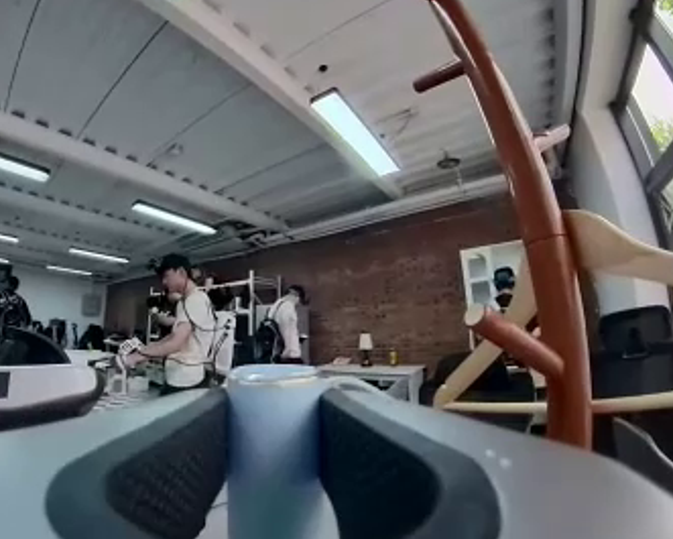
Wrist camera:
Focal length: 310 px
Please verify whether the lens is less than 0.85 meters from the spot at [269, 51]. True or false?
False

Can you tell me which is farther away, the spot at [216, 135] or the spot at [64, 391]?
spot at [216, 135]

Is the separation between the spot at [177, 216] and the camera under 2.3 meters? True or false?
False

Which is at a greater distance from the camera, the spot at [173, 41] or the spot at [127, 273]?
spot at [127, 273]

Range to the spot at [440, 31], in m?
1.7

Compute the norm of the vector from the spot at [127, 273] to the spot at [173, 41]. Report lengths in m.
5.6

